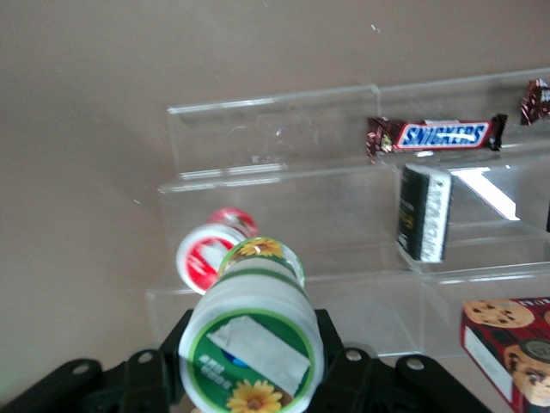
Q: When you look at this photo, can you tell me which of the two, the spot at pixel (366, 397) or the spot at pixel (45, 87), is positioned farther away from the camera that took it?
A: The spot at pixel (45, 87)
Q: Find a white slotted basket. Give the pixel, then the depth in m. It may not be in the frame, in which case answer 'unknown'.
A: unknown
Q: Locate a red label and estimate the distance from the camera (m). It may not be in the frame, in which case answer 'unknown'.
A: (210, 256), 0.247 m
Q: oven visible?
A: No
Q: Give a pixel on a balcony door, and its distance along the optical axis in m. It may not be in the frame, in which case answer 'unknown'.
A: unknown
